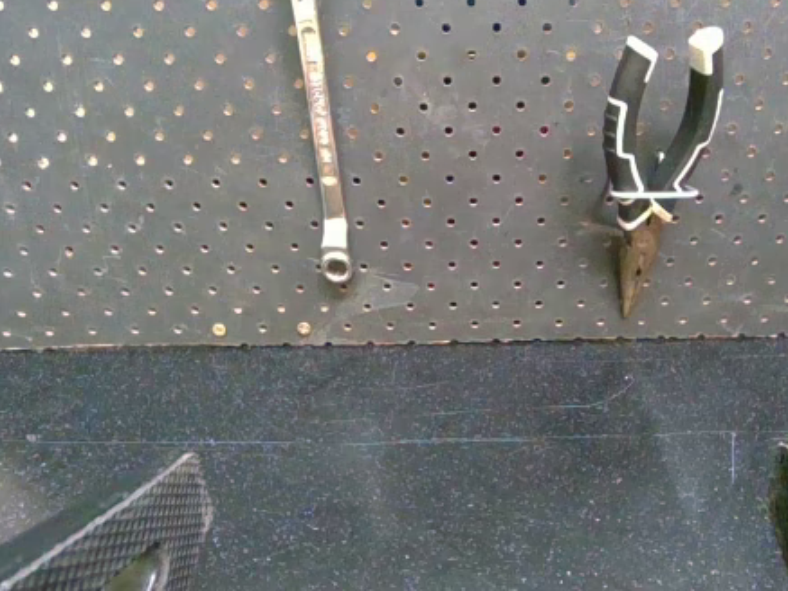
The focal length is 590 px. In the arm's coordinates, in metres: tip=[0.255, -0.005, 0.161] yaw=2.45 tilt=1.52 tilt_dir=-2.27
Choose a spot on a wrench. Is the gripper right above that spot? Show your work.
Wrench: pixel (323, 123)
Spot straight below the gripper: below the image
Offset right in the image ≈ -0.093 m
Offset up in the image ≈ 0.230 m
Image right, in the arm's axes = (cos(yaw), sin(yaw)) = (cos(2.45), sin(2.45)) = (-0.770, 0.638)
Image up, in the arm's axes = (-sin(yaw), cos(yaw)) = (-0.638, -0.770)
Move = offset right · image right + offset up · image up = -0.093 · (-0.770, 0.638) + 0.230 · (-0.638, -0.770) = (-0.075, -0.236) m
New position = tip + move = (0.255, -0.005) + (-0.075, -0.236) = (0.180, -0.241) m
Distance to move = √((-0.075)² + (-0.236)²) = 0.248 m
Lined up (within 0.02 m)? 0.248 ≥ 0.02, so no
